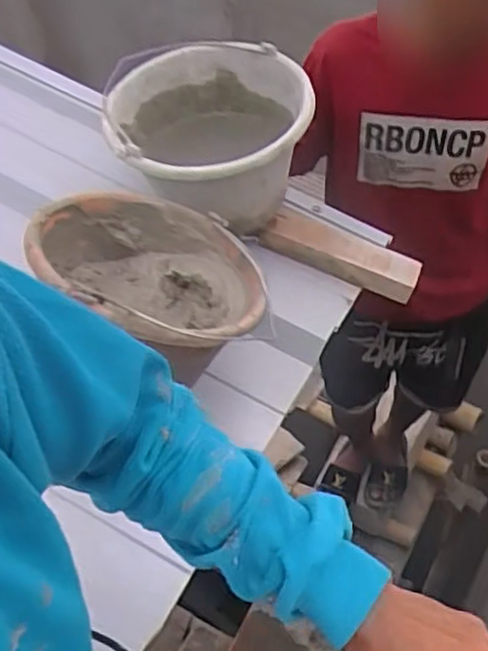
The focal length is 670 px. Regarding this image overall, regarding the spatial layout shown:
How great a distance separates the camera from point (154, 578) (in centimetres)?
66.6

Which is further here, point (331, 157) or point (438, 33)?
point (331, 157)

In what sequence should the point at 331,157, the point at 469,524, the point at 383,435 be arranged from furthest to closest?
the point at 469,524, the point at 383,435, the point at 331,157

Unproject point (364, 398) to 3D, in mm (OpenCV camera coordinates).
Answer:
(271, 164, 1507)

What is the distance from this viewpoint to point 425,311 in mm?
1301

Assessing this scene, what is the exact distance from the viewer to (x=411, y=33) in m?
1.058

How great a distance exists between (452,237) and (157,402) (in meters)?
0.920

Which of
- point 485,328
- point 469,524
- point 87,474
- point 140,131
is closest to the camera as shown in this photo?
point 87,474

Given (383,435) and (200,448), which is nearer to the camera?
(200,448)

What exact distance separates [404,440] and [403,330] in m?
0.630

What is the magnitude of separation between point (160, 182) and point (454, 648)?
0.587 m

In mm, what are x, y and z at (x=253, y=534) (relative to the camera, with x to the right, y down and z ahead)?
(6, 131, 422)

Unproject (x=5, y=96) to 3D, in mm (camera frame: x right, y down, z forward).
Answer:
(-358, -344, 1031)

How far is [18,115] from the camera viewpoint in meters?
1.016

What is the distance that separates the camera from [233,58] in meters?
0.893

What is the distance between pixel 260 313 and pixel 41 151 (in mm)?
501

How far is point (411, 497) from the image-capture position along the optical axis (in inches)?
77.31

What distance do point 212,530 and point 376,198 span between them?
2.849ft

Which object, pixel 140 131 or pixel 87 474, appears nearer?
pixel 87 474

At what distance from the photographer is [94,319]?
0.386 m

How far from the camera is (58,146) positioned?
98.5 cm

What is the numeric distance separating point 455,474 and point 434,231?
1.297m

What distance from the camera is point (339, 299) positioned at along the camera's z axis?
2.947 ft
